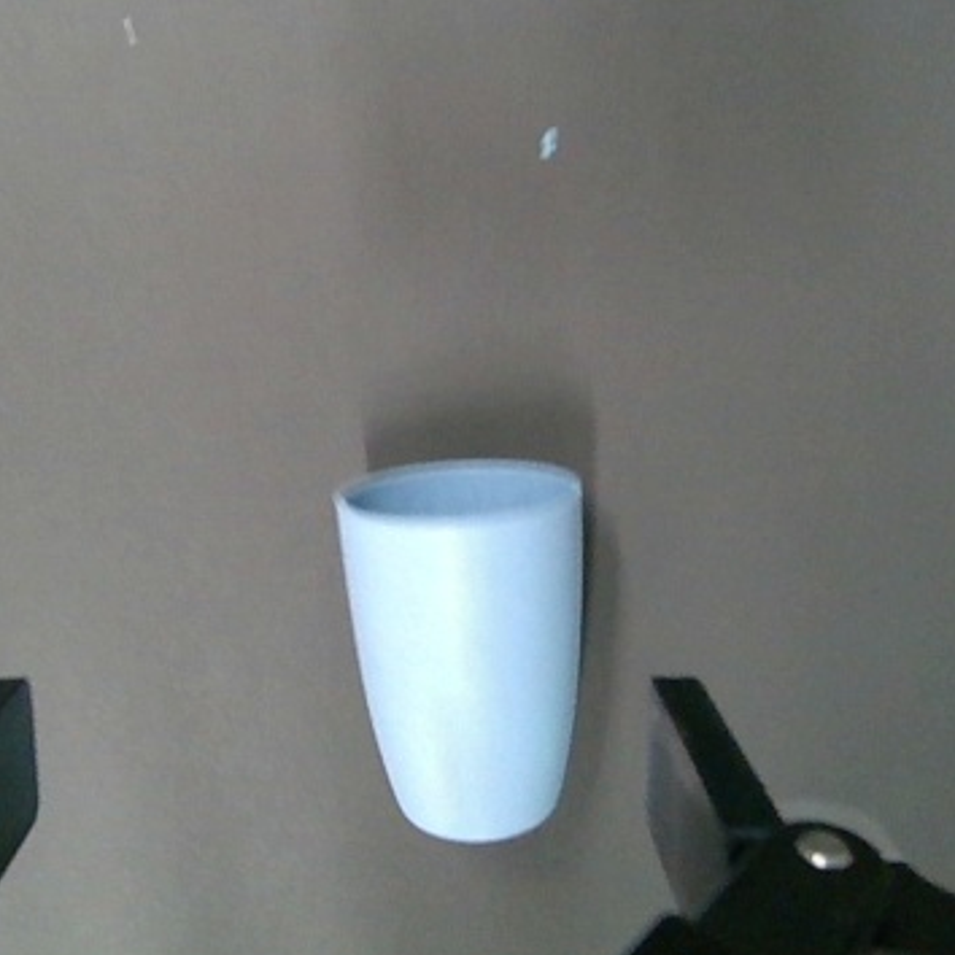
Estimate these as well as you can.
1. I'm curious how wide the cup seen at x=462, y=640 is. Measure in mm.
Approximately 74 millimeters.
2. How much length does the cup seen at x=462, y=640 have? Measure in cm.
Roughly 12.4 centimeters at its longest.
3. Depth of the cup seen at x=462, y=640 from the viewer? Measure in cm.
I'd say 31.6 centimeters.
